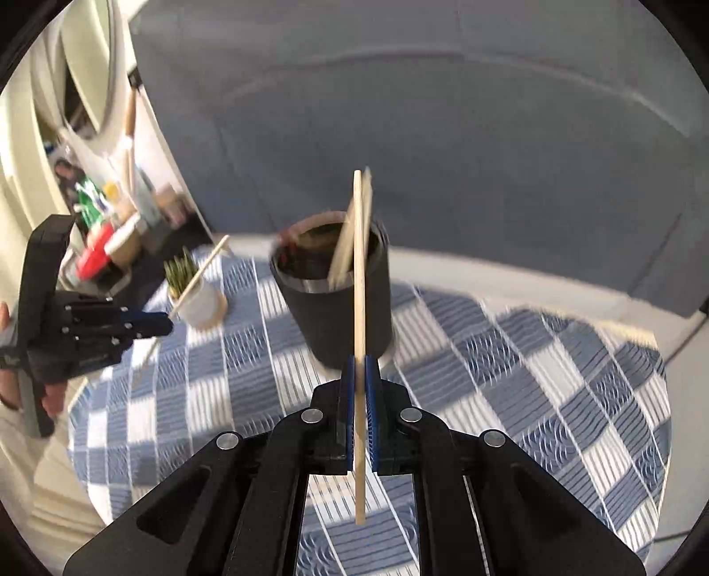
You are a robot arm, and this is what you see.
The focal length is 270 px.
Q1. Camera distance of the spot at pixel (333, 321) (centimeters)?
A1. I'd say 23.8 centimeters.

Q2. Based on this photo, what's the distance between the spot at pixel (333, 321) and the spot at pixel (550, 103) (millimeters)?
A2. Close to 335 millimeters.

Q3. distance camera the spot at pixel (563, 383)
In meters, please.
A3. Close to 0.257 meters.

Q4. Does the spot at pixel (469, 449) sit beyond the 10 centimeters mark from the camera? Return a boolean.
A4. False

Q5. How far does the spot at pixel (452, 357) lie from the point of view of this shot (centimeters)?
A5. About 31.8 centimeters from the camera.

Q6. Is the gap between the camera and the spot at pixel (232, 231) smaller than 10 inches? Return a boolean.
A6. False

